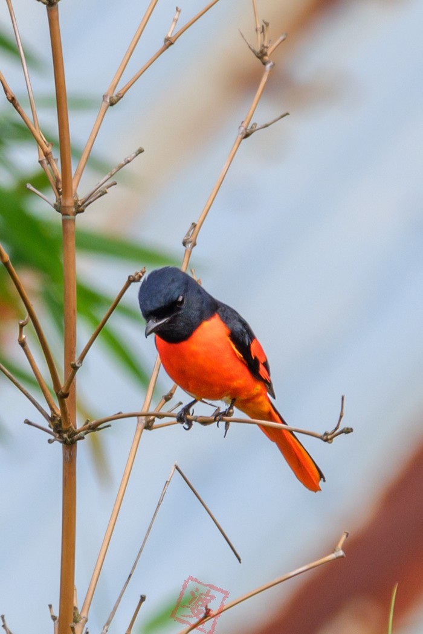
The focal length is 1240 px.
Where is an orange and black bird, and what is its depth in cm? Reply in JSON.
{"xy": [217, 357], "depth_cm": 83.6}
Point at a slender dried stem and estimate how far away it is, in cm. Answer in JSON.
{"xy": [209, 421], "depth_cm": 63.7}
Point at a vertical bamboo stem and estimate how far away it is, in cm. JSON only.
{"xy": [69, 328], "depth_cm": 62.1}
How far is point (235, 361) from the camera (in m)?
0.850
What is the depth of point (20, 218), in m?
0.877
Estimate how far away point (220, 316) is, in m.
0.878
